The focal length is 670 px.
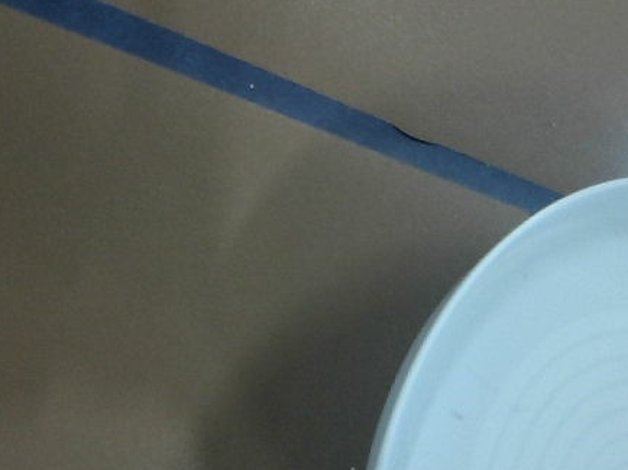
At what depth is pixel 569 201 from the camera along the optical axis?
0.555 feet

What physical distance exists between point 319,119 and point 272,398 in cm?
7.8

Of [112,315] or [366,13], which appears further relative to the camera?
[366,13]

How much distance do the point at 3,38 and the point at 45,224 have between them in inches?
1.74

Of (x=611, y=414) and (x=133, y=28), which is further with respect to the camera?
(x=611, y=414)

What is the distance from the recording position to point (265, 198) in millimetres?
181

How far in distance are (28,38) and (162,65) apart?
32mm

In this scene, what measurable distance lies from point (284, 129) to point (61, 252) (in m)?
0.065

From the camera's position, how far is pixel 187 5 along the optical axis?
16.9 cm

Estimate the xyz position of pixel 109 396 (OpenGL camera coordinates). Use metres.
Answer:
(-0.051, -0.040, -0.169)

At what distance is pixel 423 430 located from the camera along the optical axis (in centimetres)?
16.9

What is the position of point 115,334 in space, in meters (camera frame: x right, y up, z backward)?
(-0.049, -0.025, -0.168)

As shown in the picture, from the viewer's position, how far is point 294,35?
0.181 m

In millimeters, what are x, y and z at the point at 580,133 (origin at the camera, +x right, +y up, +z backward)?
(89, 34, -224)

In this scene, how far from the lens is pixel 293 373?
18.8 centimetres

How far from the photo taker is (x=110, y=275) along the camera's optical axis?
0.547 feet

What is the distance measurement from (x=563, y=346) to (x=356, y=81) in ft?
0.306

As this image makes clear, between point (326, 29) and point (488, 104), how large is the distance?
0.058 meters

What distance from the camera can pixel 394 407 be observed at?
15.8cm

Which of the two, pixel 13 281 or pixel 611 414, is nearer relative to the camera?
pixel 13 281

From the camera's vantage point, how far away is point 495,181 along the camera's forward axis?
0.693 ft
